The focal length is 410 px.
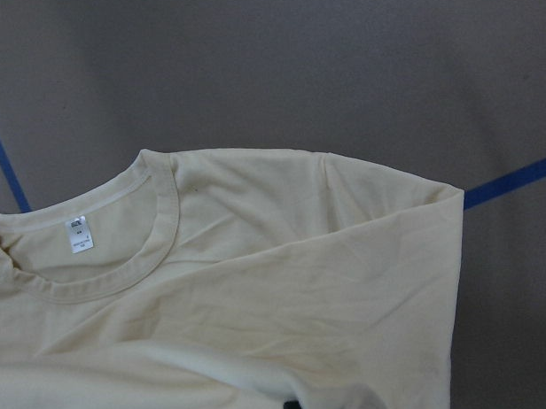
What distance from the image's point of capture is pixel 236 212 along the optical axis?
0.899 ft

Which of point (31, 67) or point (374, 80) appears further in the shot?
point (31, 67)

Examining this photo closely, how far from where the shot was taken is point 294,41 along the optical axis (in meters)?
0.27

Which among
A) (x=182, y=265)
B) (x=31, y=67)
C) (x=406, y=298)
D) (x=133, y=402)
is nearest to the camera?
(x=133, y=402)

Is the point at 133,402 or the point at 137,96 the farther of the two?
the point at 137,96

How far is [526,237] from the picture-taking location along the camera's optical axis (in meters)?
0.24

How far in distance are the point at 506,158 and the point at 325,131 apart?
108mm

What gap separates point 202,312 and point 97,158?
5.59 inches

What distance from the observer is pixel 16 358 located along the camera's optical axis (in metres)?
0.35

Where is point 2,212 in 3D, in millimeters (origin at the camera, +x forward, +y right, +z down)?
(341, -227, 7)

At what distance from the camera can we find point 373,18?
0.834 feet

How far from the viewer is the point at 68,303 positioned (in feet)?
1.07

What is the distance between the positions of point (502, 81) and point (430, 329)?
0.16 metres

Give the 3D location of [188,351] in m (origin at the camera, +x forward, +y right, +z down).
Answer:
(0.243, -0.050, 0.087)

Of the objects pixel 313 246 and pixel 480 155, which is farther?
pixel 313 246

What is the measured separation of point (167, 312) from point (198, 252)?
5.5 cm

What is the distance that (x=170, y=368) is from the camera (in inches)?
9.68

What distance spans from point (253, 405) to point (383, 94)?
0.650ft

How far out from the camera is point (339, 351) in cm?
27.7

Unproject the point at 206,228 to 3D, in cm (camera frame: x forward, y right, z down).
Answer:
(28.3, -4.6, 1.7)

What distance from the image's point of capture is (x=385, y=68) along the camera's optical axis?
0.26 meters

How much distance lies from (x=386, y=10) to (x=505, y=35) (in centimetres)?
7.0

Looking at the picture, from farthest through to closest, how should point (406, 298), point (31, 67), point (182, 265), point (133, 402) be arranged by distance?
point (31, 67) → point (182, 265) → point (406, 298) → point (133, 402)
